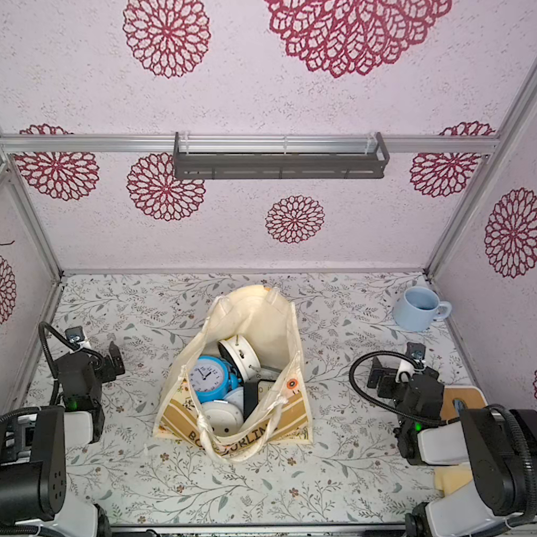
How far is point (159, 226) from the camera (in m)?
1.148
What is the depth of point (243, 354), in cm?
86.6
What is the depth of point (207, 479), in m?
0.847
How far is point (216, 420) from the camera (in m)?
0.810
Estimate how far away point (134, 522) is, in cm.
79.2
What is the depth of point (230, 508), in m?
0.809
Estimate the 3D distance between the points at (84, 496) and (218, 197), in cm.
78.8
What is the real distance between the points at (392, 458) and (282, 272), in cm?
61.7
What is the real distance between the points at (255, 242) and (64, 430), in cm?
83.4
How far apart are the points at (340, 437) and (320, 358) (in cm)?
21.0
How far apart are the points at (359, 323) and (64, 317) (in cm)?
83.1
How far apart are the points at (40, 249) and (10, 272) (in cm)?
16.0
